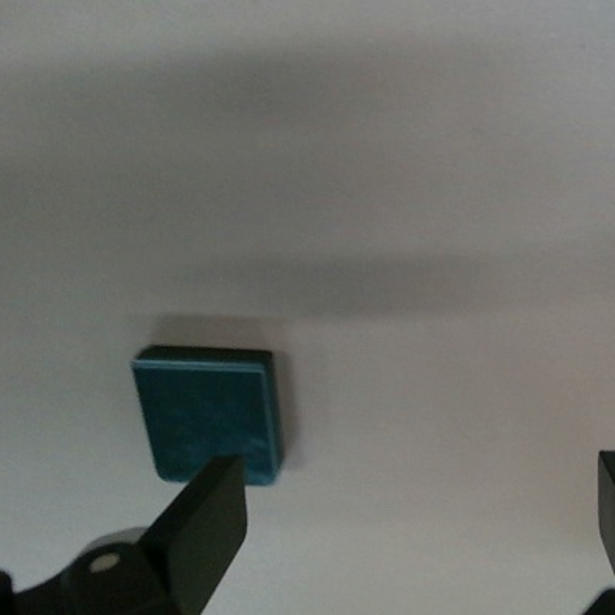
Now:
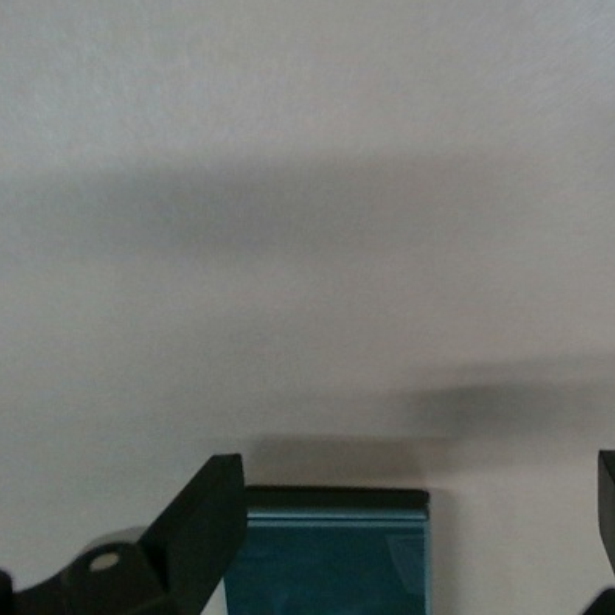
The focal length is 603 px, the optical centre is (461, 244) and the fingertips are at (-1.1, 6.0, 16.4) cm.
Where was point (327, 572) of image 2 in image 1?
[200, 398]
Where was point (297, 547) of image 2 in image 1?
[182, 382]
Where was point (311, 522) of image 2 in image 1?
[191, 367]
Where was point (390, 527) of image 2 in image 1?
[242, 371]
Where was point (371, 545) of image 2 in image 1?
[230, 382]
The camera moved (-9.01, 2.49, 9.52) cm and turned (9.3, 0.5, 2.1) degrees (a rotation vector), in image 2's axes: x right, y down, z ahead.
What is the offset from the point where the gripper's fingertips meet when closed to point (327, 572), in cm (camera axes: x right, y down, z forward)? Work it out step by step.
Same point in image 1: (200, 398)
Lens distortion: small
Corrected for the turn = (200, 398) rotated by (-9.3, -0.5, -2.1) degrees = (186, 519)
Disparity in x = 186 - 327 = -141 px
Pixels from centre = 186 - 461 = -275 px
Depth = (focal length * move right - pixels from centre * move ahead) / disparity = (603 * (-9.01) - (-275) * 9.52) / (-141) = (-5433.03 - (-2618)) / (-141) = -2815.03 / (-141) = 20.0 cm
Right of the camera = (x - centre x) * depth / focal length = (327 - 461) * 20.0 / 603 = -4.4 cm
Down from the camera = (y - centre y) * depth / focal length = (572 - 244) * 20.0 / 603 = 10.9 cm
Offset = (right, down, depth) - fingertips = (-4.4, 10.9, 20.0) - (-1.1, 6.0, 16.4) = (-3.3, 4.9, 3.6) cm
Would the fingertips close on that exact spot? no
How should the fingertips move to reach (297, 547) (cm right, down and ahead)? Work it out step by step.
Same point in image 1: (182, 382)
Lens distortion: small
Corrected for the turn = (182, 382) rotated by (-9.3, -0.5, -2.1) degrees = (168, 502)
Disparity in x = 168 - 297 = -129 px
Pixels from centre = 168 - 461 = -293 px
Depth = (focal length * move right - pixels from centre * move ahead) / disparity = (603 * (-9.01) - (-293) * 9.52) / (-129) = (-5433.03 - (-2789.36)) / (-129) = -2643.67 / (-129) = 20.5 cm
Right of the camera = (x - centre x) * depth / focal length = (297 - 461) * 20.5 / 603 = -5.6 cm
Down from the camera = (y - centre y) * depth / focal length = (547 - 244) * 20.5 / 603 = 10.3 cm
Offset = (right, down, depth) - fingertips = (-5.6, 10.3, 20.5) - (-1.1, 6.0, 16.4) = (-4.5, 4.3, 4.1) cm
Would the fingertips close on that exact spot? no
